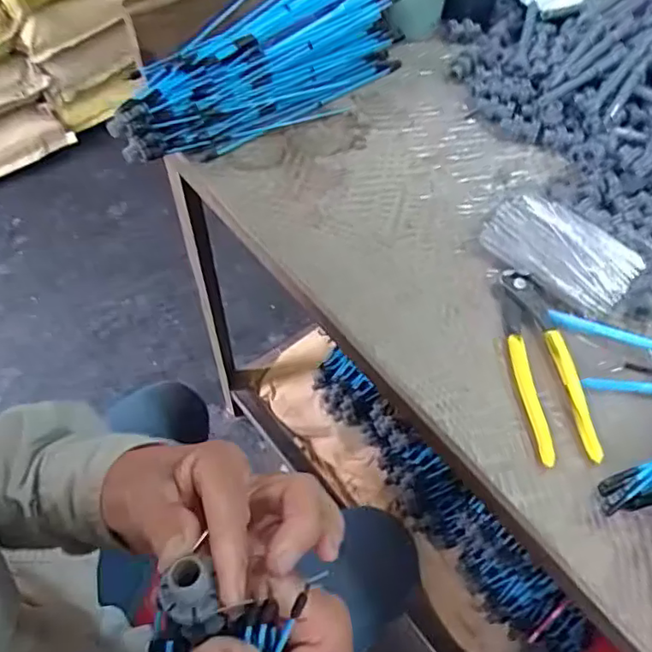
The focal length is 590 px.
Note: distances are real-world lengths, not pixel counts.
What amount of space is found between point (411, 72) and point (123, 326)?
0.900 meters

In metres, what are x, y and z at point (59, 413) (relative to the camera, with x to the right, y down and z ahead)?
(-0.163, 0.054, 0.359)

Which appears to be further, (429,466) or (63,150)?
(63,150)

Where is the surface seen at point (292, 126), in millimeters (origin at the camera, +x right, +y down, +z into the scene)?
(-34, -203, 595)

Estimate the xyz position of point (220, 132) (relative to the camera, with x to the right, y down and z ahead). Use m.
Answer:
(-0.101, -0.186, 0.563)

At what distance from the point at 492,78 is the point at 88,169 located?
1127 millimetres

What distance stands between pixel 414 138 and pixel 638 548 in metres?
0.417

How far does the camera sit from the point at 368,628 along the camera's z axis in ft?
1.672

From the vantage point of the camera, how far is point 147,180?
1.420 metres

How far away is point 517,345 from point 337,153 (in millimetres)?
258

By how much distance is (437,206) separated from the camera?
0.551 meters

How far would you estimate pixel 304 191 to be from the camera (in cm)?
55.5

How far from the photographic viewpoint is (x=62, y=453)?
0.340 m

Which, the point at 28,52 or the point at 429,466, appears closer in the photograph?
the point at 429,466

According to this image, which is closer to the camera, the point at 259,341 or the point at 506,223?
the point at 506,223

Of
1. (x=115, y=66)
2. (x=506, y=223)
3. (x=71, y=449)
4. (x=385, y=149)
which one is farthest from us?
(x=115, y=66)

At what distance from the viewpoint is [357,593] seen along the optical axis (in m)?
0.532

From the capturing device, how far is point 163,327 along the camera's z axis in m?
1.312

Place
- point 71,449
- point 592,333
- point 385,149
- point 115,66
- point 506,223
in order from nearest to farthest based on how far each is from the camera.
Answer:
point 71,449
point 592,333
point 506,223
point 385,149
point 115,66

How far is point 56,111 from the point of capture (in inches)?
55.97

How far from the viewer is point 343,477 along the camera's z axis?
1051 millimetres

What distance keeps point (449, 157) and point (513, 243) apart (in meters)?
0.128

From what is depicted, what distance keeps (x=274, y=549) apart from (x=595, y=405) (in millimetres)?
312
